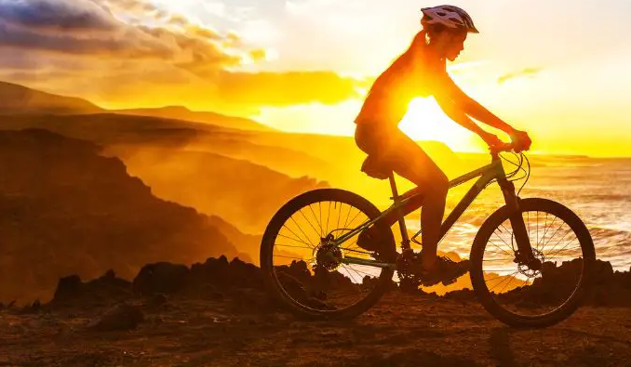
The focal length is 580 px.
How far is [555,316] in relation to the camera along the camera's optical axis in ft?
17.0

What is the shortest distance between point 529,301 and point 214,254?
29.3m

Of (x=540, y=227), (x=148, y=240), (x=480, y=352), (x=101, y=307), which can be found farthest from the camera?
(x=148, y=240)

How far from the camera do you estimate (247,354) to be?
4661mm

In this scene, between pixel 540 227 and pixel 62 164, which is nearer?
pixel 540 227

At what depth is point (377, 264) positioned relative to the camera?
5.51 meters

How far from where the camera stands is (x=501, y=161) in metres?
5.16

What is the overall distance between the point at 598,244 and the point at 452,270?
28.2 meters

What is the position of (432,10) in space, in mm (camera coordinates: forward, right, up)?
(4989, 1032, 1527)

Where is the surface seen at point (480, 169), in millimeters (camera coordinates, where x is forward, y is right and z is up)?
(5199, 1519, 126)

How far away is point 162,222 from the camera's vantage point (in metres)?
32.7

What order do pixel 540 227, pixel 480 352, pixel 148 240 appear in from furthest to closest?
1. pixel 148 240
2. pixel 540 227
3. pixel 480 352

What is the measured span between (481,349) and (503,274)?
1.94 m

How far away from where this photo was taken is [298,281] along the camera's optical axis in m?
6.13

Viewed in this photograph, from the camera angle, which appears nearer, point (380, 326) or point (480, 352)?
point (480, 352)

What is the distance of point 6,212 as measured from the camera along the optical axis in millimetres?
27691

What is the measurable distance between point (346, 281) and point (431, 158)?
7.43 feet

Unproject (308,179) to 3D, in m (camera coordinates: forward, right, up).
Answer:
(68.43, -0.59, 0.48)

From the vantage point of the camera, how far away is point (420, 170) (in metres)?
5.12

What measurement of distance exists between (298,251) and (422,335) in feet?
6.04

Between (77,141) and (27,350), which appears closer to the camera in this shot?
(27,350)

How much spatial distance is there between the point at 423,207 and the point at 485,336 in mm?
1235

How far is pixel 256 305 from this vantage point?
6314 millimetres
